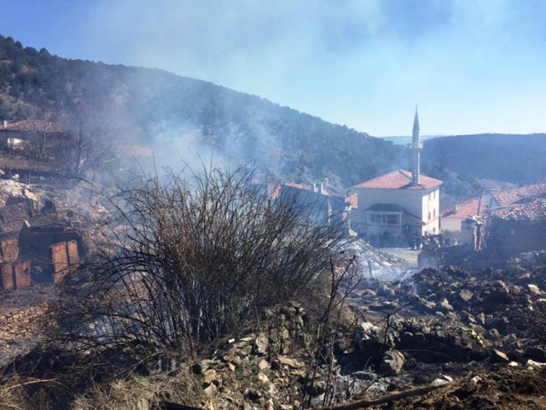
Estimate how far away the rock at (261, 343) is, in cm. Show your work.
Opposite edges: (261, 332), (261, 354)
Actual span ≈ 31.5 cm
Span in the image = 354 - 332 = 22 px
Focal length ≈ 450 px
Distance from the camera = focal length · actual span / span in the image = 450 · 31.5 / 22 = 644.3 cm
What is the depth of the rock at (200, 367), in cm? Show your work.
Opposite edges: (191, 370), (210, 362)
Actual span ≈ 22.8 cm
Span in the image = √((210 - 191)² + (370 - 362)²) = 21 px
Distance from the camera = focal length · actual span / span in the image = 450 · 22.8 / 21 = 488.6 cm
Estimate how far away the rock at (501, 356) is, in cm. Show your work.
Opposite edges: (491, 357), (508, 357)
Actual span ≈ 26.1 cm
Span in the image = 508 - 491 = 17 px
Distance from the camera = focal length · actual span / span in the image = 450 · 26.1 / 17 = 690.9 cm
